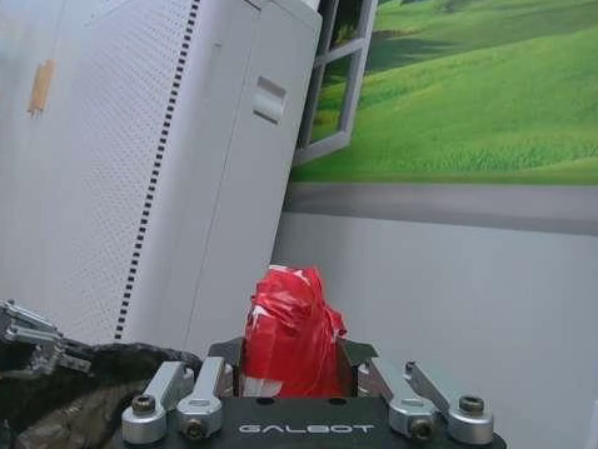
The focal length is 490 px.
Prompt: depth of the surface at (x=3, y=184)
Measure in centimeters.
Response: Approx. 161.5 centimeters.

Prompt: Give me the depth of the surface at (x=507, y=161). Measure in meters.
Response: Approx. 0.944 meters.

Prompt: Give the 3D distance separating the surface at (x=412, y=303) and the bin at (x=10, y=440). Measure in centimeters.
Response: Approx. 79.9 centimeters.

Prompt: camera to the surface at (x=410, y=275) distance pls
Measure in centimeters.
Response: Approx. 103.7 centimeters.

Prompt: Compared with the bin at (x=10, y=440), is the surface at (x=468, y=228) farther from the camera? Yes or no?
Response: Yes.

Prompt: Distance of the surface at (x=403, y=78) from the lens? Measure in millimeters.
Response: Approx. 1156 millimeters.

